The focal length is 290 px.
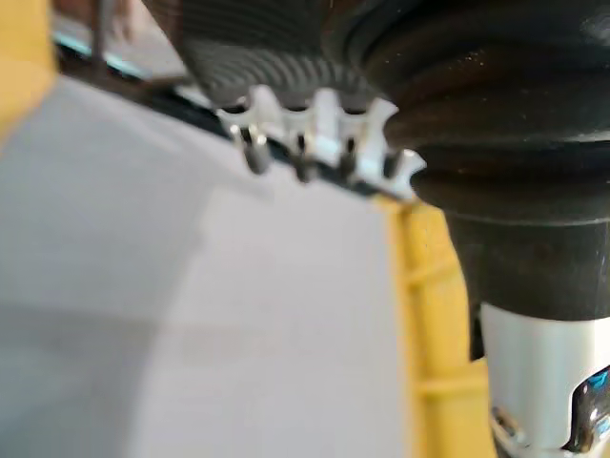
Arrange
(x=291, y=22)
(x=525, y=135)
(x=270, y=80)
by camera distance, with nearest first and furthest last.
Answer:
1. (x=525, y=135)
2. (x=291, y=22)
3. (x=270, y=80)

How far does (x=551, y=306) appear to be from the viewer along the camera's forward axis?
70mm

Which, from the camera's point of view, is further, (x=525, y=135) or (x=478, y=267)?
(x=478, y=267)

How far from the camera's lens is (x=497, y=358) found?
3.42 inches

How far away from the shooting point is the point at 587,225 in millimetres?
57

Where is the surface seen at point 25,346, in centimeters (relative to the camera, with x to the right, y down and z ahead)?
(-45.9, 17.4, 45.2)

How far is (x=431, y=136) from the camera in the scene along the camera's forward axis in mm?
61

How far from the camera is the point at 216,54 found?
8.0 cm

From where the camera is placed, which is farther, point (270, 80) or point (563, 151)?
point (270, 80)

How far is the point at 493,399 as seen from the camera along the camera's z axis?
9.2 cm

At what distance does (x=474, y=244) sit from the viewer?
7.8cm

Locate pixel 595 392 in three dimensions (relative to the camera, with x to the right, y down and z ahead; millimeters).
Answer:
(73, 40, 74)

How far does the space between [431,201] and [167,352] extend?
612mm

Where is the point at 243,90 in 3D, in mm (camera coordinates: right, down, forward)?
(-24, -49, 97)

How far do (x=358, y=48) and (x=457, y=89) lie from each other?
0.024 metres

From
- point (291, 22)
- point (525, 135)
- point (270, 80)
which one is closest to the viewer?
point (525, 135)

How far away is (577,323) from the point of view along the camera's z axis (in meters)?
0.069

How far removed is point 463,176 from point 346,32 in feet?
0.129

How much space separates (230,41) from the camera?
75 mm

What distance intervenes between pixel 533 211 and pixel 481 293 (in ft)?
0.125
